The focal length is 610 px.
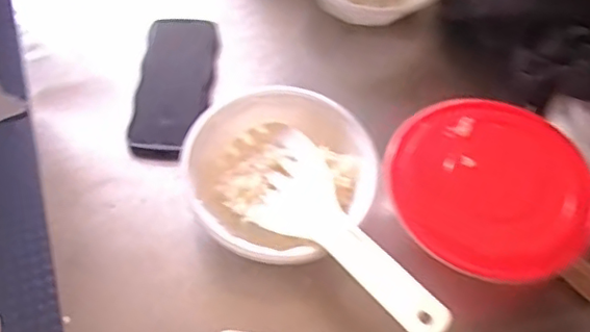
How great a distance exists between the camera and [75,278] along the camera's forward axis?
531 millimetres

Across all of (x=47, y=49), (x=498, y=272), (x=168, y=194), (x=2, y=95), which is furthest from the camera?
(x=2, y=95)

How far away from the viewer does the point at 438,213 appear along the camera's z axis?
1.716 ft

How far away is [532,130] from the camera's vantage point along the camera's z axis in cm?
55.1

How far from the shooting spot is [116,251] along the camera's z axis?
21.32 inches

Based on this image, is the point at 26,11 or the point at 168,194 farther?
the point at 26,11

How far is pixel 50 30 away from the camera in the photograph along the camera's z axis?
687 mm

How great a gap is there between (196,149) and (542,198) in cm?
29.3

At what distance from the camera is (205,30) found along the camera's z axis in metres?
0.67

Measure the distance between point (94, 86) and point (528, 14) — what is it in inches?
17.65

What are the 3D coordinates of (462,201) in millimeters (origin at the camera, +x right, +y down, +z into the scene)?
(135, 29, 528)

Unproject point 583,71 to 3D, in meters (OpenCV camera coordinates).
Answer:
(0.264, -0.089, 0.610)

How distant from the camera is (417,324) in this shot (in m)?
0.43

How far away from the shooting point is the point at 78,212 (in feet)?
1.83

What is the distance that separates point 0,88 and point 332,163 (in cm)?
131.8

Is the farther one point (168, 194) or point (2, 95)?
point (2, 95)

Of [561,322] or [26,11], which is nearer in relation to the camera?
[561,322]

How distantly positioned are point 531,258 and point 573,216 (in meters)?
0.05

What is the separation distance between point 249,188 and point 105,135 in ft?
0.58

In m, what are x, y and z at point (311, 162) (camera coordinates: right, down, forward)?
(0.013, -0.003, 0.540)

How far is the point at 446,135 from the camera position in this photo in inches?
21.63

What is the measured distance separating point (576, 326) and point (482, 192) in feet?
0.46

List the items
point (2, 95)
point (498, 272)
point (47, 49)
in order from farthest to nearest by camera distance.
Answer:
point (2, 95), point (47, 49), point (498, 272)
